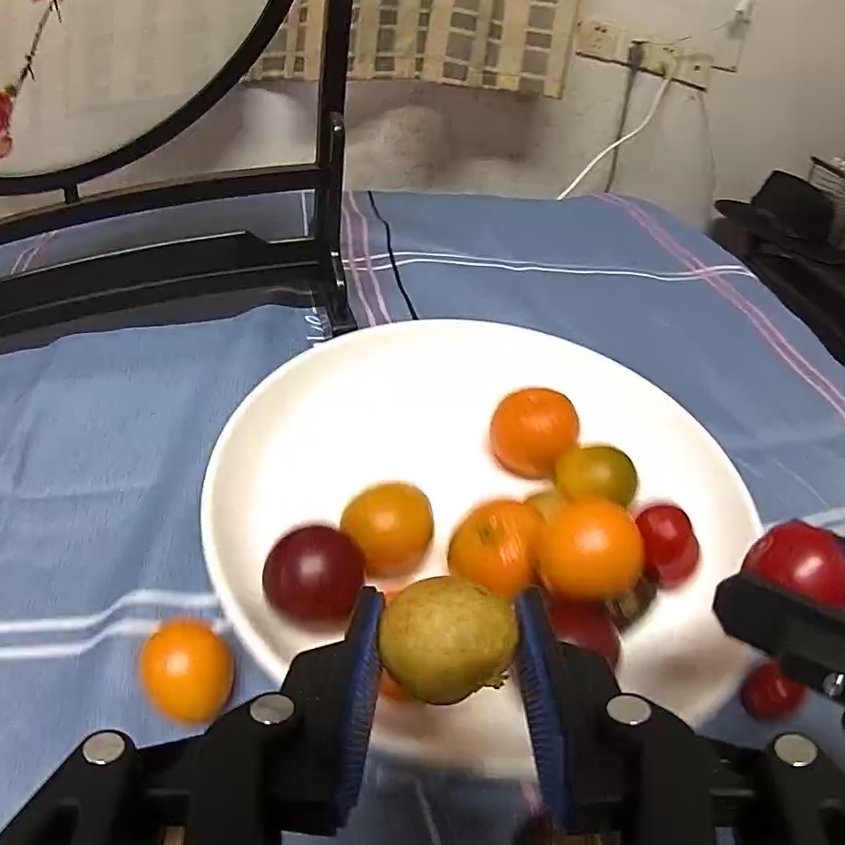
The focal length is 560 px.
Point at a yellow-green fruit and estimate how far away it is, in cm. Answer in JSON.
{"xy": [449, 640], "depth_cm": 10.2}
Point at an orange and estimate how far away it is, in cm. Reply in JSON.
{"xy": [186, 670], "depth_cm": 16.9}
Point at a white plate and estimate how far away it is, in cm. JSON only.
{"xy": [366, 379], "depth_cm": 30.1}
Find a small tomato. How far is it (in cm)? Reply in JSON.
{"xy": [770, 690], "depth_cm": 19.4}
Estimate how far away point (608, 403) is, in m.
0.32
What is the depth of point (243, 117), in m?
0.80
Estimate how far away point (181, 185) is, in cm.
28.6
